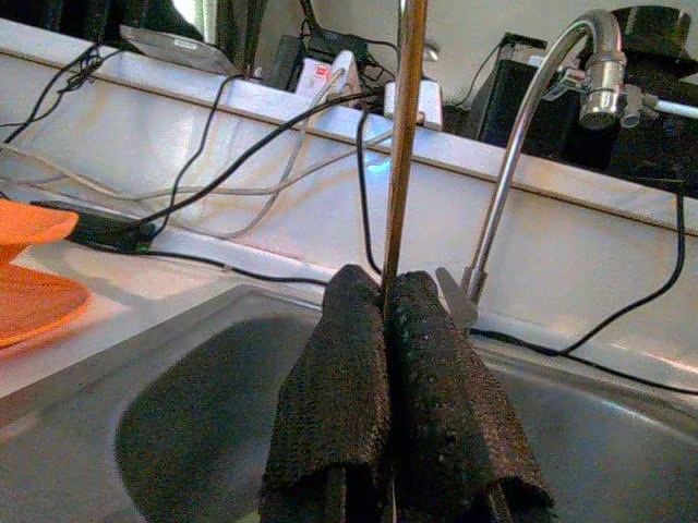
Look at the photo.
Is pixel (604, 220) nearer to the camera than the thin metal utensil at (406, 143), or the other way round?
the thin metal utensil at (406, 143)
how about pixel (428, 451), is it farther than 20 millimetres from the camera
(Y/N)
Y
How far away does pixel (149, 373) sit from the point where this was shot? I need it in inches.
9.9 inches
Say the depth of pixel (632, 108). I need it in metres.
0.295 metres
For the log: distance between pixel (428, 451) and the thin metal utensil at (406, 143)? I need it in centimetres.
4.9 centimetres
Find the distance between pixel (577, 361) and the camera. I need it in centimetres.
54.3 centimetres
